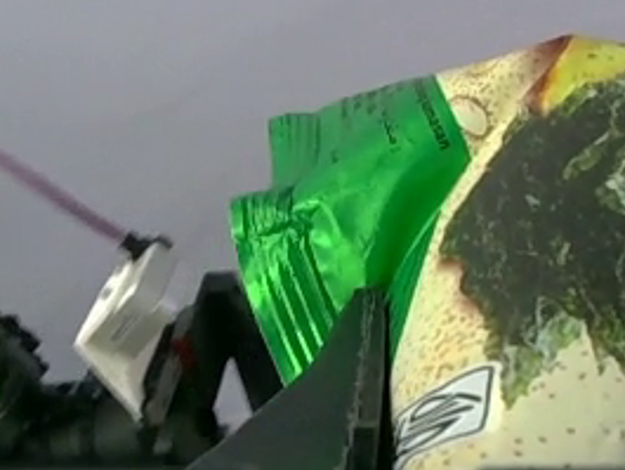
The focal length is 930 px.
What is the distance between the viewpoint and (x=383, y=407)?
9.3 cm

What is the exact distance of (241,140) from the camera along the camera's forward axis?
796mm

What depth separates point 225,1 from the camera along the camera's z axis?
718 mm

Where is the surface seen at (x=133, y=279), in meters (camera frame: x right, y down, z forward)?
(-0.082, 0.020, 0.439)

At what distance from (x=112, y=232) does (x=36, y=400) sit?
371 millimetres

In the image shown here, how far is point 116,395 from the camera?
464 mm

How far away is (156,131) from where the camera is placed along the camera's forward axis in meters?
0.785

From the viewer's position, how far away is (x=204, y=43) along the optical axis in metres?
0.738

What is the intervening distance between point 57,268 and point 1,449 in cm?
42.1

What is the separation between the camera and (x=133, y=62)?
74.5cm

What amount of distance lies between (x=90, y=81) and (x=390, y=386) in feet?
2.279

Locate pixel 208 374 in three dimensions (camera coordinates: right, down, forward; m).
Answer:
(-0.054, 0.074, 0.506)

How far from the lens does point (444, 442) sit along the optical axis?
3.21 inches

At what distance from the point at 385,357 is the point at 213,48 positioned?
2.169 feet

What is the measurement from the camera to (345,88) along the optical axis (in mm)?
772

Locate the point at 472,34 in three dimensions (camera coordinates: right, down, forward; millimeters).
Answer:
(133, -166, 748)
